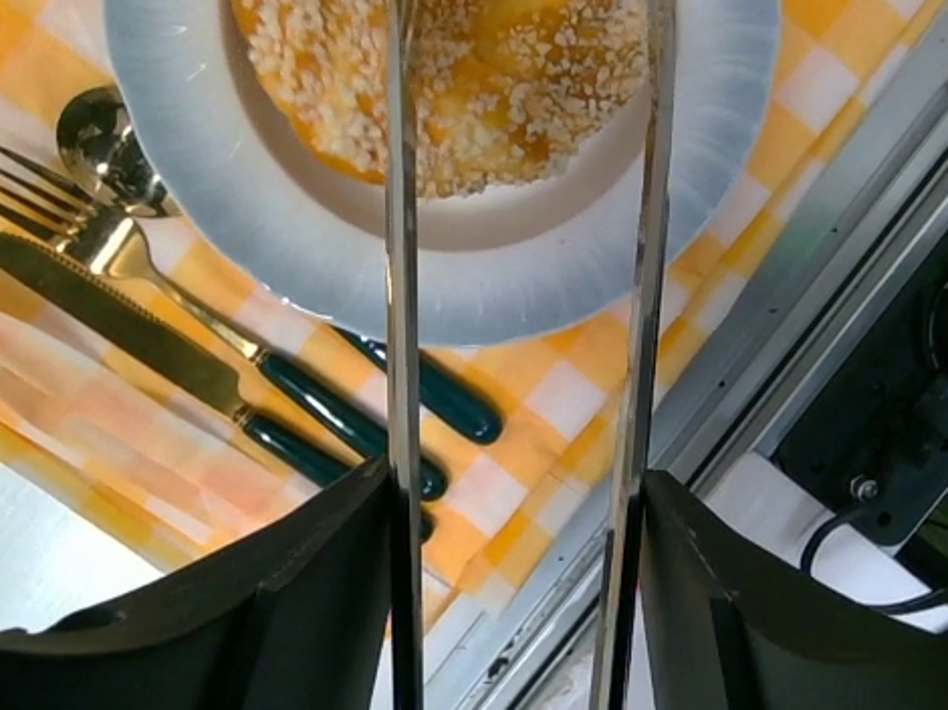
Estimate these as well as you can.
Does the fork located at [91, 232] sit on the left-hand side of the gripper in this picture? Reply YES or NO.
YES
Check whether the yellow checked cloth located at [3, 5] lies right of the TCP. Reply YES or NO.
NO
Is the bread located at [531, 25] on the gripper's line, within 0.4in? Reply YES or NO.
NO
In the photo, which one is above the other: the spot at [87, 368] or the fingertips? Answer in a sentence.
The spot at [87, 368] appears above the fingertips in the photo.
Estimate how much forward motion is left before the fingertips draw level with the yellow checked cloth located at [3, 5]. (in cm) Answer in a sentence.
Looking down the gripper's axis, the fingertips are behind the yellow checked cloth located at [3, 5] by 16.5cm.
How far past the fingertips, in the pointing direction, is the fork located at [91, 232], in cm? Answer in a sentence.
The along-axis distance from the fingertips to the fork located at [91, 232] works out to 13.1cm.
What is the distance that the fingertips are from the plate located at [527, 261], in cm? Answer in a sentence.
Measured at the fingertips, my distance to the plate located at [527, 261] is 13.5cm.
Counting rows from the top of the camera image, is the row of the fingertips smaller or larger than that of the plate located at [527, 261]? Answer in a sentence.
The row number is larger for the fingertips.
